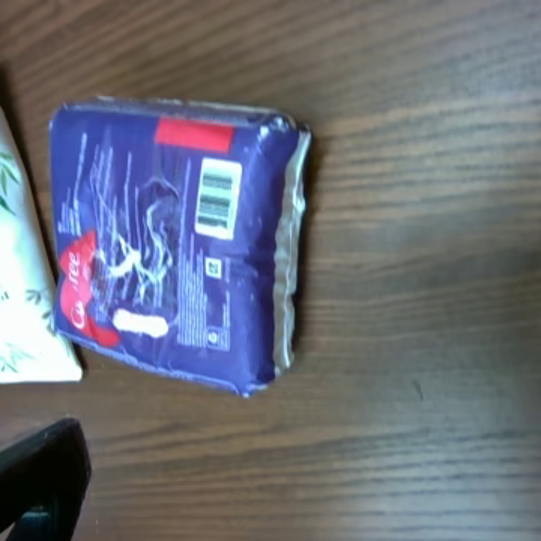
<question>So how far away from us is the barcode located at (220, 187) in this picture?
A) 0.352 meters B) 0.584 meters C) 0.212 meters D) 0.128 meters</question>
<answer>C</answer>
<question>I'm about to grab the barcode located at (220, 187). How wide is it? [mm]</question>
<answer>18 millimeters</answer>
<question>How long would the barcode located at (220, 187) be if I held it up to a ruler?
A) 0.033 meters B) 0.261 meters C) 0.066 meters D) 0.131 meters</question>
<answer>A</answer>
